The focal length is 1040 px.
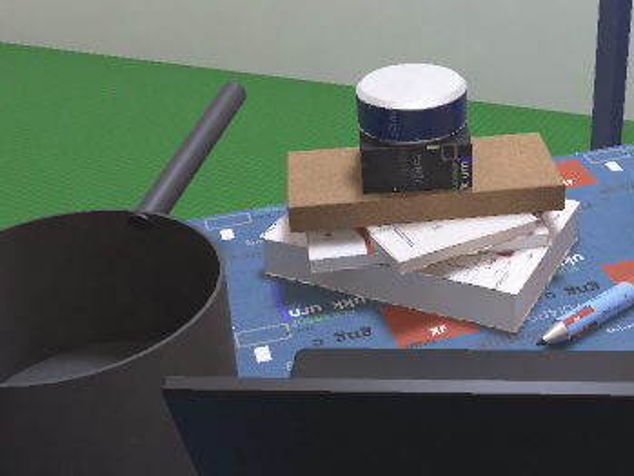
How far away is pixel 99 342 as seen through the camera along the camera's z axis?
795 millimetres

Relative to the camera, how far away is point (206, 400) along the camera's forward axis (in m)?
0.446

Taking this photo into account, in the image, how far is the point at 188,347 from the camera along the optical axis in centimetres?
61.3

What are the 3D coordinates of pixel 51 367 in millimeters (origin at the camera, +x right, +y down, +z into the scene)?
(-193, 96, 774)

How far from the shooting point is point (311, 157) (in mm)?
864

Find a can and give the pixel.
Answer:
(411, 104)

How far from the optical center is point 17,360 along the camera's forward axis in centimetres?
76.8

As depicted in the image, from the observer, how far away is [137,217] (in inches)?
28.96

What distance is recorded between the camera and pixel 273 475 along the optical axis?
1.614 feet

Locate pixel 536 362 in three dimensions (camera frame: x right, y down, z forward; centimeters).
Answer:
(15.4, 8.7, 71.5)

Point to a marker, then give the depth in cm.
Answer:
(594, 311), 75.4 cm

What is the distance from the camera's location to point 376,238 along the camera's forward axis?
0.787m
